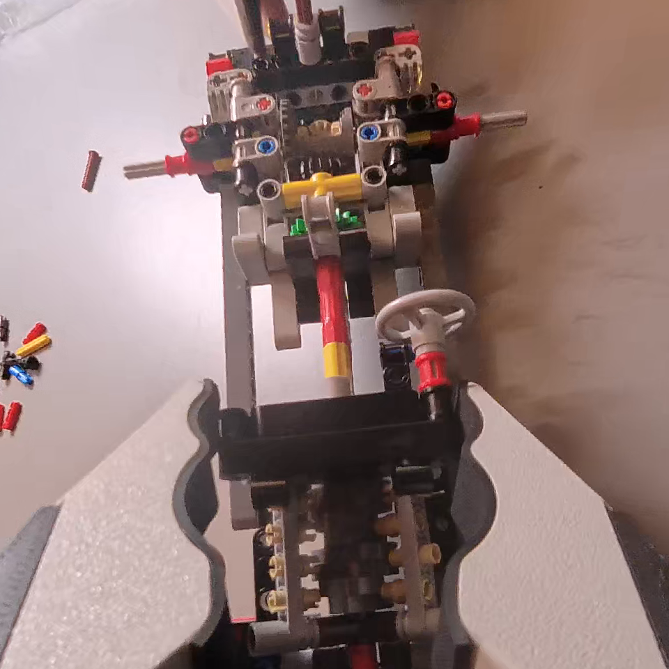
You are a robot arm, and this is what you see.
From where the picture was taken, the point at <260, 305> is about 243 millimetres away.
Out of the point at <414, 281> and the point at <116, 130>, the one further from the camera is the point at <116, 130>.
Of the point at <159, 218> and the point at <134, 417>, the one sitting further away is the point at <159, 218>.
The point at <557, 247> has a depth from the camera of 190 millimetres.
